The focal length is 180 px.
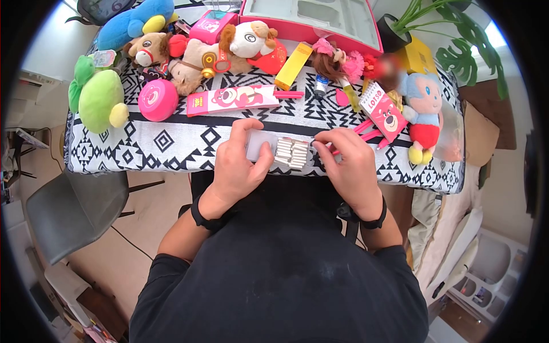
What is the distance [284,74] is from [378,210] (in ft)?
1.00

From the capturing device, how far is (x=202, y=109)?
0.957 ft

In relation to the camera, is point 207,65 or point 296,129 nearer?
point 207,65

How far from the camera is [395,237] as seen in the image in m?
0.31

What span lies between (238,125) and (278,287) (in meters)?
0.22

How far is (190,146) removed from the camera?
1.022 feet

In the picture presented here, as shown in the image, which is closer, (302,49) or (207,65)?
(207,65)

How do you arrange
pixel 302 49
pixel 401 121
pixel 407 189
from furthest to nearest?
pixel 407 189 > pixel 401 121 > pixel 302 49

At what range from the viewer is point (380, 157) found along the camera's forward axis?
355 millimetres

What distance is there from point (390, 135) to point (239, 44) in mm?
359

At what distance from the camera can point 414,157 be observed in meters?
0.34

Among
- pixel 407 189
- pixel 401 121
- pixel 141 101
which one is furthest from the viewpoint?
pixel 407 189

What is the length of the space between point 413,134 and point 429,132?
0.05m

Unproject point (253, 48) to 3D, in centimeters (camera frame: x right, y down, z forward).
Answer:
(-2.8, -21.0, 24.2)

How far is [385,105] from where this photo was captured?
0.31m

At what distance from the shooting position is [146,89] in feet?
0.78

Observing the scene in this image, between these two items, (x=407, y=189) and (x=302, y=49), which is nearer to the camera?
(x=302, y=49)

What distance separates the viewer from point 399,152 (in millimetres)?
358

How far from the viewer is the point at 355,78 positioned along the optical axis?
0.30 metres

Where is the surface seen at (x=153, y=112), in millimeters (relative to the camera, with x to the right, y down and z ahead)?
(-209, -108, 251)

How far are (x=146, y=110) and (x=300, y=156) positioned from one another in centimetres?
30.0

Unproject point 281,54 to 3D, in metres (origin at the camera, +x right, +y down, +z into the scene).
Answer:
(0.021, -0.227, 0.283)

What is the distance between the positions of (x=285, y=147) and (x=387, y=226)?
27.3 cm
